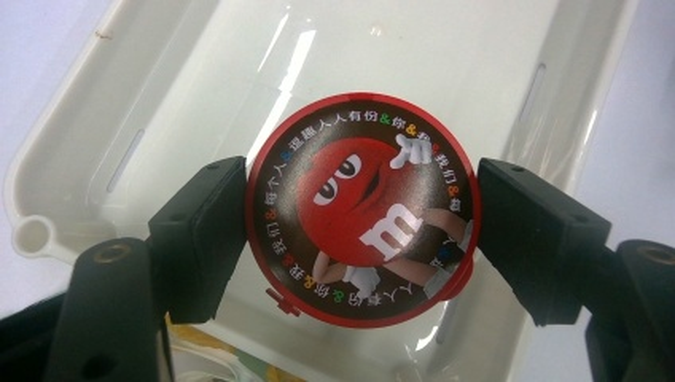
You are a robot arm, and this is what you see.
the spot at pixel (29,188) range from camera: 5 inches.
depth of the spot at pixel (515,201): 3 inches.
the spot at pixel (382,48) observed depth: 7 inches.
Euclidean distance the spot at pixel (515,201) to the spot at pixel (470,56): 5 inches.
